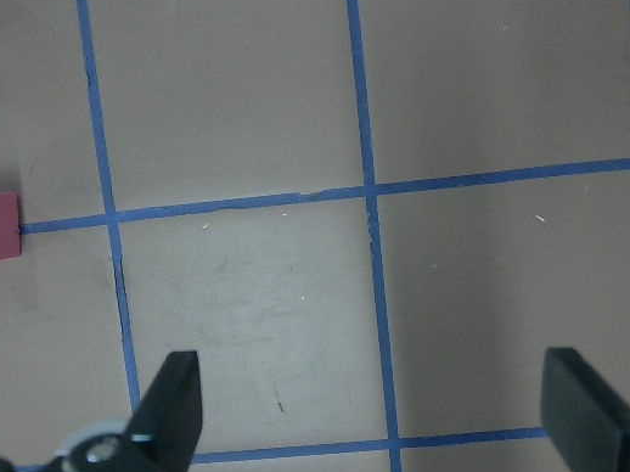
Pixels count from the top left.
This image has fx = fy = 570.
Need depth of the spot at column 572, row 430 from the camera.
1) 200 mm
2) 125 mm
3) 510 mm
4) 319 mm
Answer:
2
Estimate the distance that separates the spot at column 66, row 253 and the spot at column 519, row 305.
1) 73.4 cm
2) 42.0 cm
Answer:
2
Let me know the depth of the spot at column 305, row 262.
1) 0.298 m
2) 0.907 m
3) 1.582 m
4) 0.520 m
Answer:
4
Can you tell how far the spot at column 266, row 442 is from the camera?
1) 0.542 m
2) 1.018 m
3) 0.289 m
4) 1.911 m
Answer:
1
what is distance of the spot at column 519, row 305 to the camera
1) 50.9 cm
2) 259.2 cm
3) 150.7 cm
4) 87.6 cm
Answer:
1
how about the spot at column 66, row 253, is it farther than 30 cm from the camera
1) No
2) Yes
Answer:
2
